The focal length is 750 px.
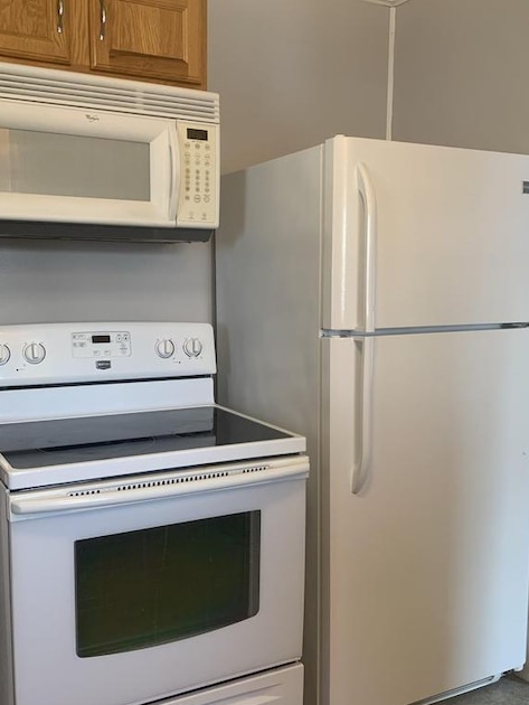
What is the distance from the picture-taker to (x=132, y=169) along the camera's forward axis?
2025 mm

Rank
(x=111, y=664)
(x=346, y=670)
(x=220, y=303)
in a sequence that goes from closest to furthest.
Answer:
(x=111, y=664), (x=346, y=670), (x=220, y=303)

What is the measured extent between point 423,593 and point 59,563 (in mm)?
1058

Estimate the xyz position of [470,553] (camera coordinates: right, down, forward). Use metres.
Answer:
(0.60, 0.59, 2.17)

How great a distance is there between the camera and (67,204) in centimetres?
193

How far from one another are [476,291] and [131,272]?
106 cm

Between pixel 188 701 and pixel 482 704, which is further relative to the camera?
pixel 482 704

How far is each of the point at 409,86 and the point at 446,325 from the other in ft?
3.84

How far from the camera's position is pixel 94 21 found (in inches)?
76.6

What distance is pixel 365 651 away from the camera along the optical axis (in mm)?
2009

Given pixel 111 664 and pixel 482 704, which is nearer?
pixel 111 664

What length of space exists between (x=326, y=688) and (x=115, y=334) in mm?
1144

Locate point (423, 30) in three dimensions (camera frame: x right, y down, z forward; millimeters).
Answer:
(563, -1140, 2716)

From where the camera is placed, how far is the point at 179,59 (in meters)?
2.07

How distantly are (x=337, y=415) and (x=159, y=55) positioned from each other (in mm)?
1074

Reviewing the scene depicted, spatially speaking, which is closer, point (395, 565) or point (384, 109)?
point (395, 565)

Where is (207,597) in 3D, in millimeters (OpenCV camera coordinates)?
(-138, 591, 1777)

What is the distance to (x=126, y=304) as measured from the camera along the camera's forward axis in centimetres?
239

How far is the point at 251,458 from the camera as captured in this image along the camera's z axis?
1.79 m

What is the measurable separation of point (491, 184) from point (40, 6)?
4.12ft

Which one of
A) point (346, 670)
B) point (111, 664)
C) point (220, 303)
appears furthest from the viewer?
point (220, 303)

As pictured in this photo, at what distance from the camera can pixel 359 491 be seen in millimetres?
1939

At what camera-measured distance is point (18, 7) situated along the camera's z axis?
1.84m
